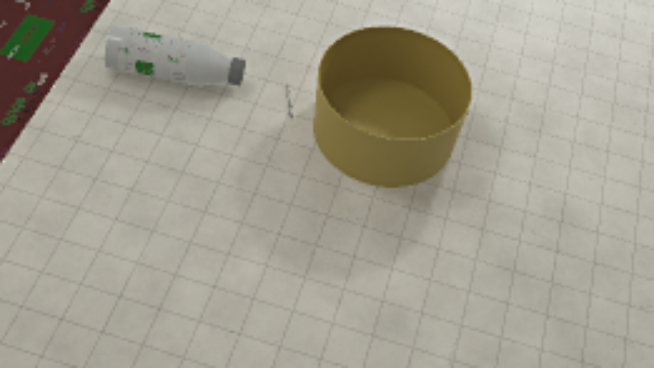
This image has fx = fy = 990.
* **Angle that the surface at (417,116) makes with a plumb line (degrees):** 90
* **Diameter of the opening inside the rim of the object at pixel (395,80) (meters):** 0.16
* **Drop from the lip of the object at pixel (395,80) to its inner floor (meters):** 0.08
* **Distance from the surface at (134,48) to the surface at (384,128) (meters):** 0.29
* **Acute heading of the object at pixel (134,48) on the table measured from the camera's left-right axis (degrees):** 10
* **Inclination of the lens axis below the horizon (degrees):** 52
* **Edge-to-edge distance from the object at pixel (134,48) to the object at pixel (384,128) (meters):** 0.09
